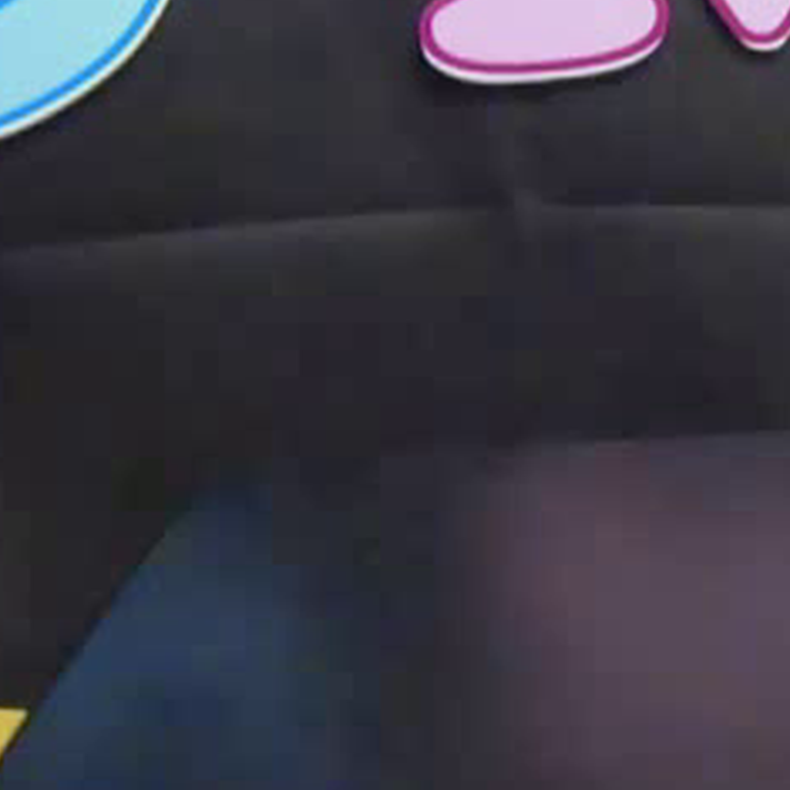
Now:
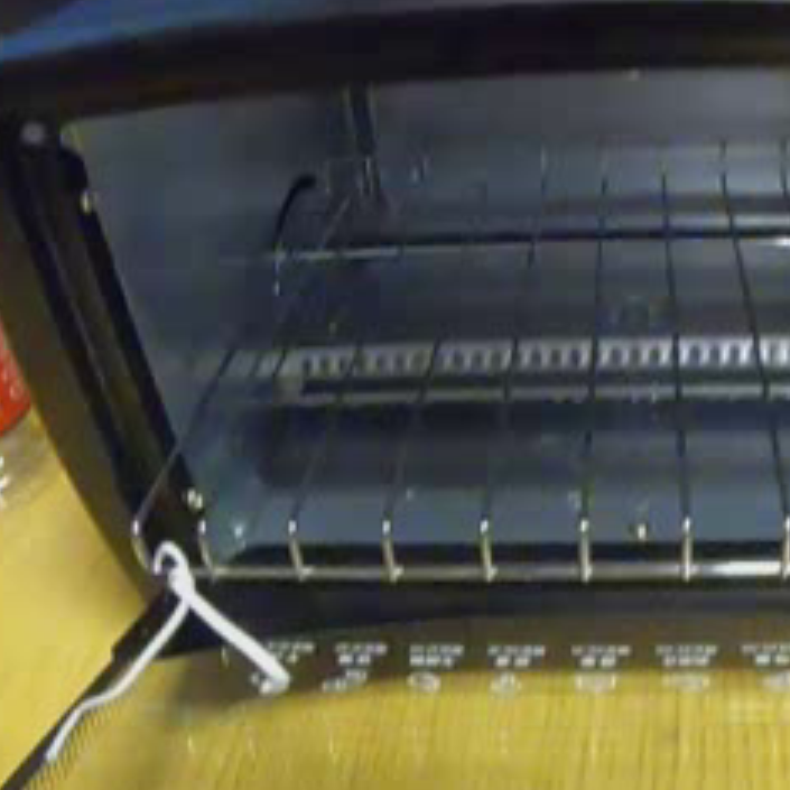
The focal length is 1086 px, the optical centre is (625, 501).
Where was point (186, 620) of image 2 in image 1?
out of view
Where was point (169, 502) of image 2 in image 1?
out of view
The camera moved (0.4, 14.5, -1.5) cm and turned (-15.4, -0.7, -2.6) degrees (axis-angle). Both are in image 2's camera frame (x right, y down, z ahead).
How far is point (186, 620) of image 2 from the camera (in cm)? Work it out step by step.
Same point in image 1: out of view, so can't triangulate
Depth by eye ≈ 28.9 cm
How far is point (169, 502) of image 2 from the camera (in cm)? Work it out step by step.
Same point in image 1: out of view, so can't triangulate
Depth by eye ≈ 27.1 cm
